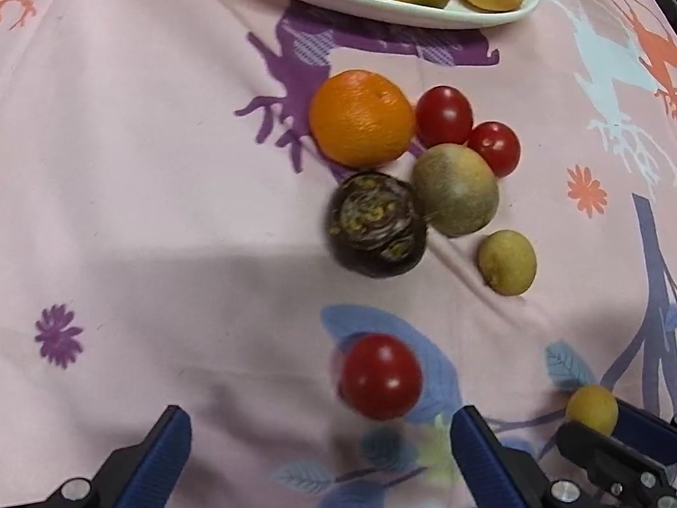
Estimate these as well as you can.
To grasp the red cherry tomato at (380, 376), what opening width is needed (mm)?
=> 33 millimetres
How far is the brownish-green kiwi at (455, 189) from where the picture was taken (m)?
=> 0.151 metres
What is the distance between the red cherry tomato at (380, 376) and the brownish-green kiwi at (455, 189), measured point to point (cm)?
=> 8.0 centimetres
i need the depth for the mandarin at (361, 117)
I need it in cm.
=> 14.5 centimetres
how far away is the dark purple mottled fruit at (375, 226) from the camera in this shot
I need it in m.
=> 0.152 metres
